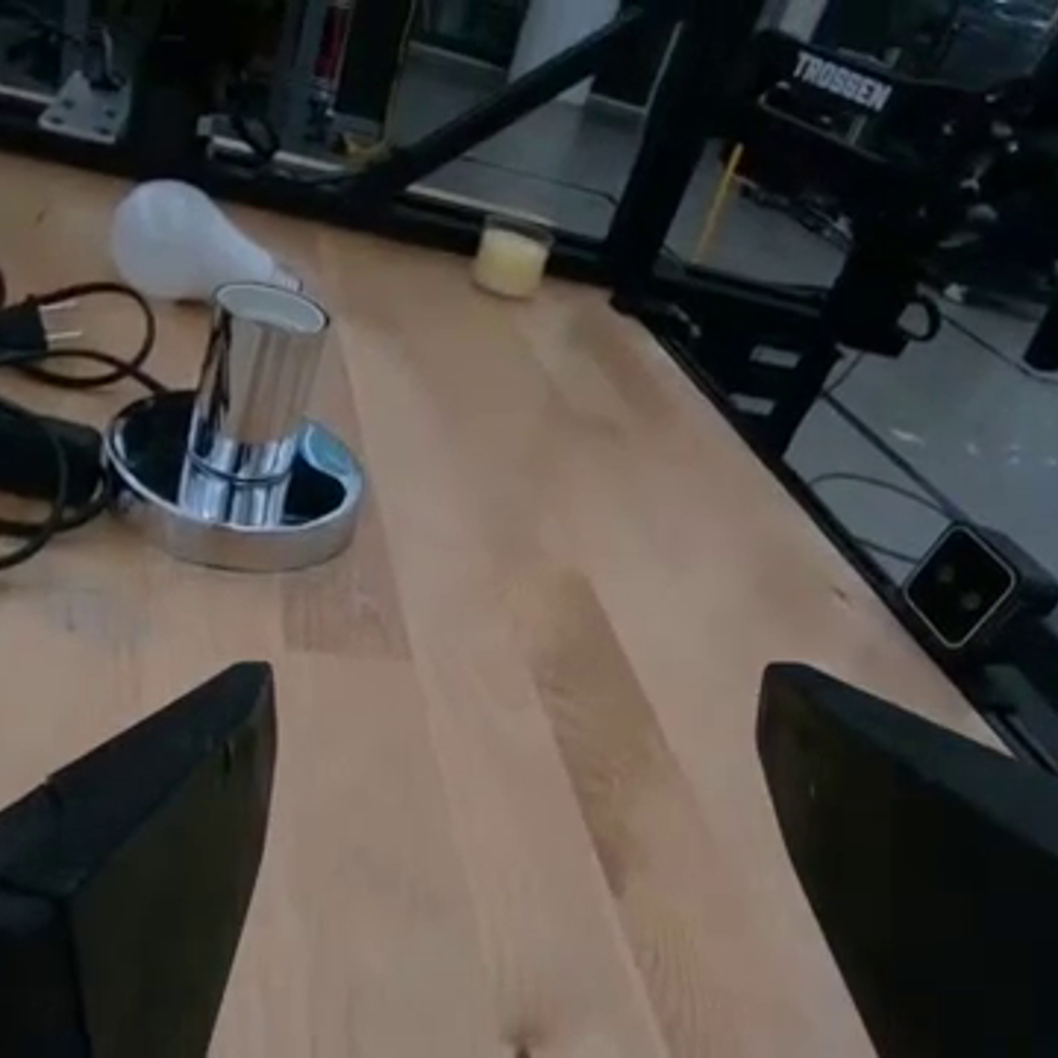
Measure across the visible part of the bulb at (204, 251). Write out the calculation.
True span ≈ 5.3 cm
Edges: (160, 301), (231, 222)
Apparent span = √((231 - 160)² + (301 - 222)²) = 106 px
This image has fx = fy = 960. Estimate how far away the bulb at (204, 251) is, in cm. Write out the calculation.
Depth = focal length · true span / apparent span = 960 · 5.3 / 106 = 48.0 cm
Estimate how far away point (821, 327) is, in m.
0.785
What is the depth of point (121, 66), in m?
0.621
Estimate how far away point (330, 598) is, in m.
0.315
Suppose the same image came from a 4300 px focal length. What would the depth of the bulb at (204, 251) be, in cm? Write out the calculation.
Depth = focal length · true span / apparent span = 4300 · 5.3 / 106 = 215.0 cm
